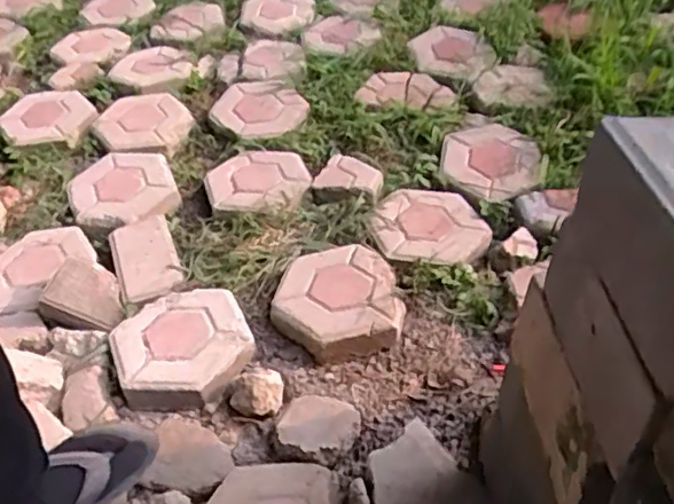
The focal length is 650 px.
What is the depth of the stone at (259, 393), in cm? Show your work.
Opposite edges: (230, 393), (284, 393)
True size ≈ 7.5 cm
Size in the image = 284 − 230 = 54 px
Depth = focal length × true size / size in the image = 650 × 7.5 / 54 = 90.3 cm
